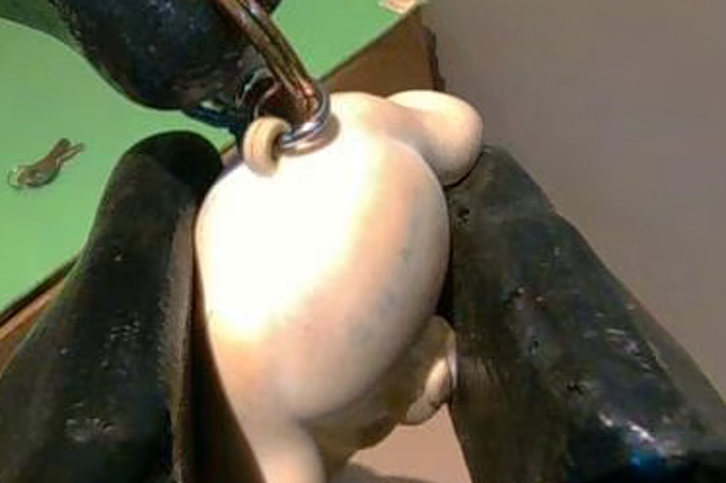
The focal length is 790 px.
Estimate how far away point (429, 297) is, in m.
0.077
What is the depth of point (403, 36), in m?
0.596
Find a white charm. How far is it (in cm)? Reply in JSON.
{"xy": [322, 252], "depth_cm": 7.3}
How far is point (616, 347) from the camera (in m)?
0.061
